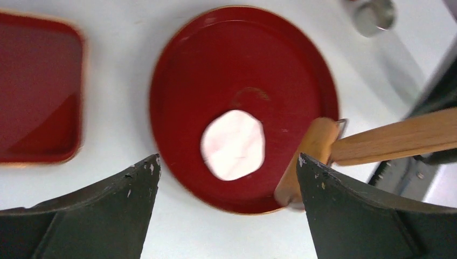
Along the gripper's pointing direction, how far is the fingertip plane from the round red plate at pixel (240, 62)? (in cm) A rough figure will do. Leave out the unit. 23
Is the smooth wooden rolling pin at pixel (421, 135) leftwards compared to the claw? True or false? False
How far must I translate sideways so my jaws align with the round red plate at pixel (240, 62)? (in cm) A rough figure will do. right by 2
